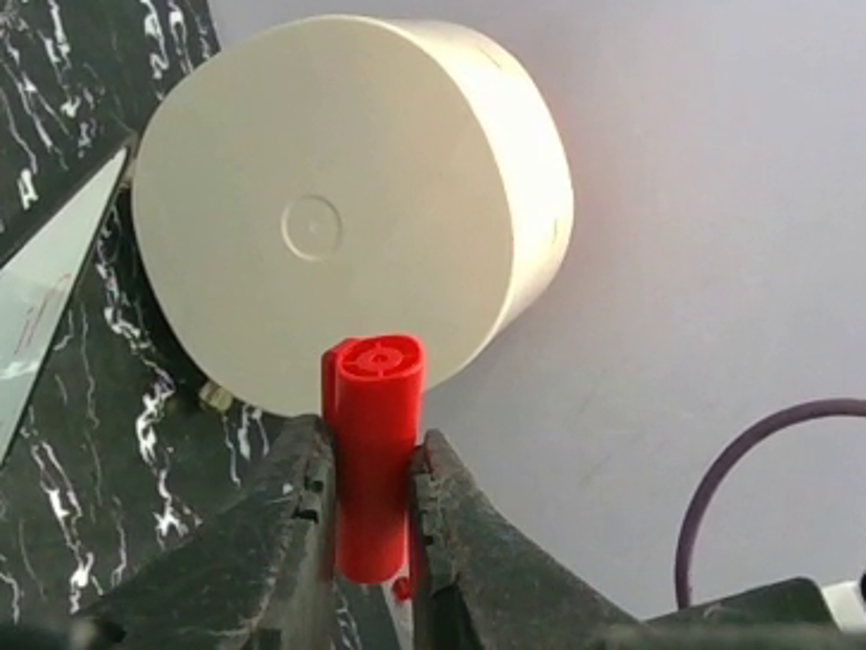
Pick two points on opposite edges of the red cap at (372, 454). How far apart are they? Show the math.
Actual size: about 3.3 cm
Opposite edges: (372, 339), (372, 582)
Size in the image = 582 - 339 = 243 px
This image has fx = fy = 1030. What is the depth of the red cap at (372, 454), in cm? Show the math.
Depth = focal length * actual size / size in the image = 1030 * 3.3 / 243 = 14.0 cm
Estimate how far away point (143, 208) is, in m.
0.63
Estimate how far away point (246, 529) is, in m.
0.10
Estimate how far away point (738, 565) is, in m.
0.75
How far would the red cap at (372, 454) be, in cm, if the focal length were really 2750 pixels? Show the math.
Depth = focal length * actual size / size in the image = 2750 * 3.3 / 243 = 37.3 cm
